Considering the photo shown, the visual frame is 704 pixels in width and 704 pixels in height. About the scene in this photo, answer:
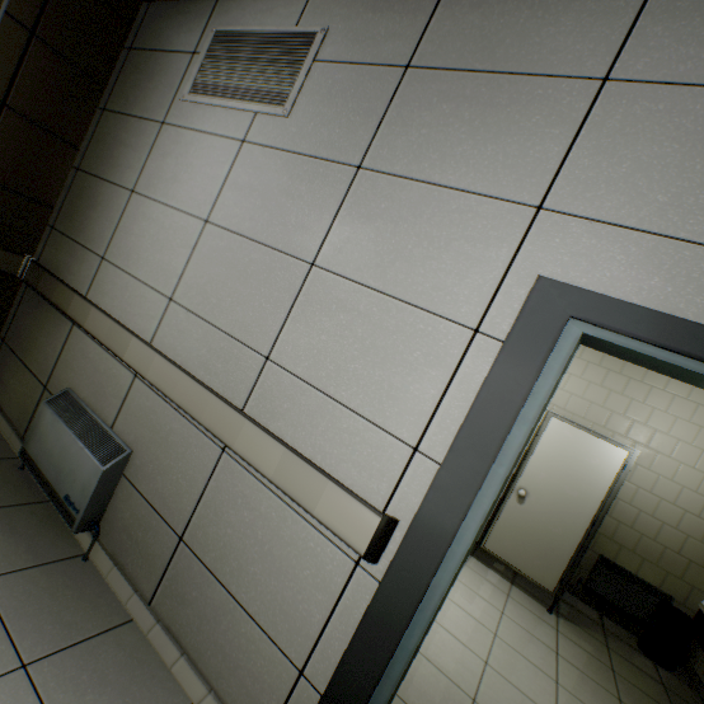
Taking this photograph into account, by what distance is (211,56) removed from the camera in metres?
2.51

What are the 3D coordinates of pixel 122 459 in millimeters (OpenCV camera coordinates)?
(-1247, 585, 2146)

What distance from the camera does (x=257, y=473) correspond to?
1.81 meters

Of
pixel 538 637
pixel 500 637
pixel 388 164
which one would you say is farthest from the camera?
pixel 538 637

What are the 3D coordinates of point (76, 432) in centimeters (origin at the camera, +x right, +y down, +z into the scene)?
(-159, 47, 227)

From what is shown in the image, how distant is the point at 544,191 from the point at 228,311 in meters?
1.49

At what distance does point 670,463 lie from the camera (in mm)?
5169

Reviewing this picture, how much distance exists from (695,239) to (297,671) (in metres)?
2.03

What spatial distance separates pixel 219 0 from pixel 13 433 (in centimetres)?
322

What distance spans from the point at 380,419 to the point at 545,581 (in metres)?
4.15

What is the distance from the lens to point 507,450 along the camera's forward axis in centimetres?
139

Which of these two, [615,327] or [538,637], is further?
[538,637]

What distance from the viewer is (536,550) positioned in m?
4.57

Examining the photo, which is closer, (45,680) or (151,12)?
(45,680)

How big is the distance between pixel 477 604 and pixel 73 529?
3459 mm

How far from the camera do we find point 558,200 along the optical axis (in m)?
1.47

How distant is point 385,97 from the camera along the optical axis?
1.88 metres

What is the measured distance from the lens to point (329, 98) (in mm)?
2032

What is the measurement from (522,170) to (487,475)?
3.65 ft

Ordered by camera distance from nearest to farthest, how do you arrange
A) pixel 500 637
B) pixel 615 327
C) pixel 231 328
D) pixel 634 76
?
1. pixel 615 327
2. pixel 634 76
3. pixel 231 328
4. pixel 500 637

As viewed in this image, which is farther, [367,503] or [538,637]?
[538,637]

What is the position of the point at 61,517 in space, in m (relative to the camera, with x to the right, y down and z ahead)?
(-1.73, 0.99, 2.34)

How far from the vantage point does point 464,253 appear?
158 cm
